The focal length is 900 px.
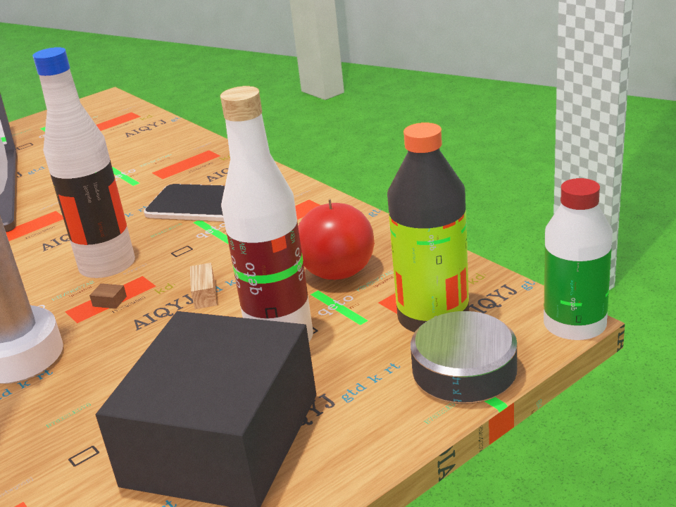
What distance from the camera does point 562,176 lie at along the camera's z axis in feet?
6.826

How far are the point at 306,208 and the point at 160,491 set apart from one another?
17.22 inches

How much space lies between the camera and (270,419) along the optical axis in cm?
63.7

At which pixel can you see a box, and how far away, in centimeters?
(210, 409), 61.7 centimeters

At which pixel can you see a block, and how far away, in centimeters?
(108, 296), 87.1 centimeters

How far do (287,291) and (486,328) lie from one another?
0.168 meters

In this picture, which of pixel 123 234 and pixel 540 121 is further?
pixel 540 121

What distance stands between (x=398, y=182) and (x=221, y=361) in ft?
0.679

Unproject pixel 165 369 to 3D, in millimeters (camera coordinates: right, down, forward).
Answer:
(-128, 86, 662)

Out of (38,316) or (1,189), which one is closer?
(1,189)

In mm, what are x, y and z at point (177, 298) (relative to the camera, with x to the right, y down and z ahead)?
(-158, 45, 879)

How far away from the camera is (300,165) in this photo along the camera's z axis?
290.5 cm

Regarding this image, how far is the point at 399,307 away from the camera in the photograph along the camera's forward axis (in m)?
0.794

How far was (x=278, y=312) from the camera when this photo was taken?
2.493ft

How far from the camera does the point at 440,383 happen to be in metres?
0.696

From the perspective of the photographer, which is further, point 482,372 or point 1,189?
point 1,189

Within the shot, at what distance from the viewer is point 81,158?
86.3 centimetres

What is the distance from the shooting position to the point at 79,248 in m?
0.916

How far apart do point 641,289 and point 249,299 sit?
1575mm
